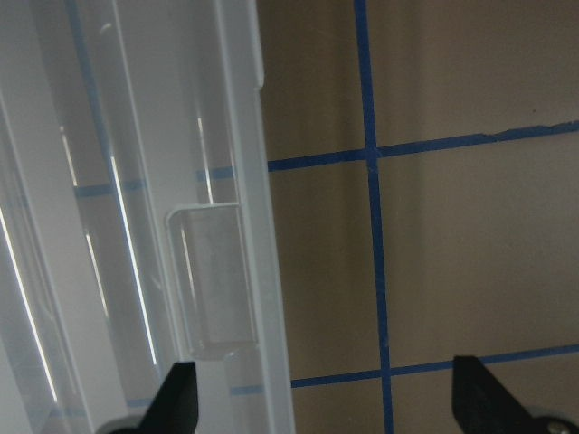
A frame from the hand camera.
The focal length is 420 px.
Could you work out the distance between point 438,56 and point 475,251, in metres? 0.190
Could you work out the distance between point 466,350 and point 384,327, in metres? 0.094
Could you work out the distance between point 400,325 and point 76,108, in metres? 0.374
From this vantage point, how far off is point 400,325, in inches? 17.3
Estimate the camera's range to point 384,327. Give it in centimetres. 43.9
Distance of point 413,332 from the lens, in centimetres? 44.1
